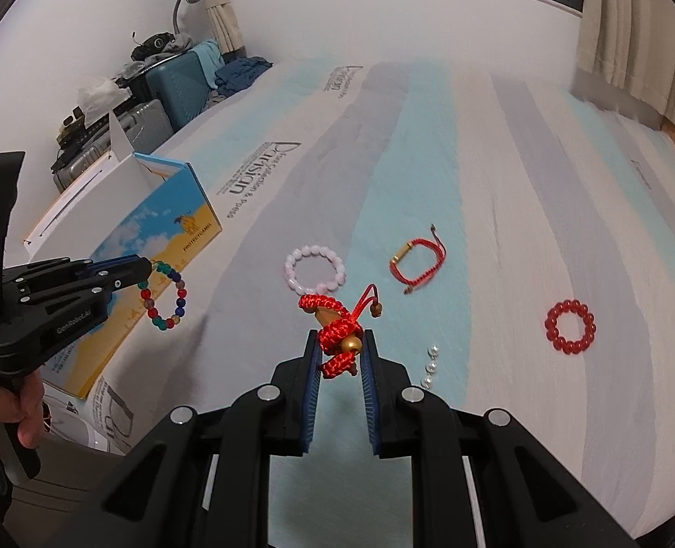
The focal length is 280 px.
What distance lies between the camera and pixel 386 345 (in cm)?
26.7

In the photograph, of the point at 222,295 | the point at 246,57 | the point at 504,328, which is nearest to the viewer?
the point at 504,328

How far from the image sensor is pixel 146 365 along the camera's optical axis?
27.0cm

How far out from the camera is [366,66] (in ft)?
2.744

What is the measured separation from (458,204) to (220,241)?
0.353 m

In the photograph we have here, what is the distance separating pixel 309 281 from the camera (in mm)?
321

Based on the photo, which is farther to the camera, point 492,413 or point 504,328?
point 504,328

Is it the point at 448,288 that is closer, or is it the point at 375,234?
the point at 448,288

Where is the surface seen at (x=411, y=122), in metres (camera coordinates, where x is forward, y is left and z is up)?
(0.583, -0.173, 0.358)

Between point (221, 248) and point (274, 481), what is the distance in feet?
0.978

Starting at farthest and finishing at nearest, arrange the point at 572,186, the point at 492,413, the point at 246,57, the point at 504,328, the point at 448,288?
the point at 246,57, the point at 572,186, the point at 448,288, the point at 504,328, the point at 492,413

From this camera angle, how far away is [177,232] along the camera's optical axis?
0.324m

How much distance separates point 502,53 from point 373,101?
0.644 metres

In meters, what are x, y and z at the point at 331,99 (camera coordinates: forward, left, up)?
(0.731, 0.022, 0.521)

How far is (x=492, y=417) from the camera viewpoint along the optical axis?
0.201 feet

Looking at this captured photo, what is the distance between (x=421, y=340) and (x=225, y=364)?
201 millimetres

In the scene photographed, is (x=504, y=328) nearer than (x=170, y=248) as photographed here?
Yes

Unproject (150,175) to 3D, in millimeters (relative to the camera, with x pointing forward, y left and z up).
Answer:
(399, 331, 172)

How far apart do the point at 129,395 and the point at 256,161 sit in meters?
0.479

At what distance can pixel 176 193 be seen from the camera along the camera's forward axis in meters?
0.300

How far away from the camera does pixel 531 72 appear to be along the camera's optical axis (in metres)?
0.706

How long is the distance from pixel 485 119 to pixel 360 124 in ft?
1.100

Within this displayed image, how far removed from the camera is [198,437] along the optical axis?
61 mm
